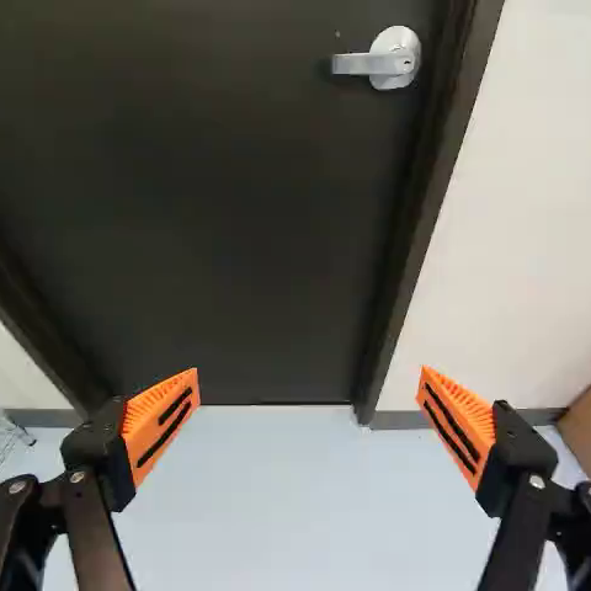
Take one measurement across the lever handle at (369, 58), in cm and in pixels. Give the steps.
Actual size ≈ 13.7 cm
Edge pixels: (331, 58), (420, 58)
Size in pixels = 420 − 331 = 89 px
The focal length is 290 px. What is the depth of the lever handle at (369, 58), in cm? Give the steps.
Depth = focal length × actual size ÷ size in pixels = 290 × 13.7 ÷ 89 = 44.6 cm
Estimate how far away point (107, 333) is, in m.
0.899
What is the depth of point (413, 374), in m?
0.898
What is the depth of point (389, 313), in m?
0.739
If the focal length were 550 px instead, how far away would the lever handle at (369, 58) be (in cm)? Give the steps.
Depth = focal length × actual size ÷ size in pixels = 550 × 13.7 ÷ 89 = 84.7 cm
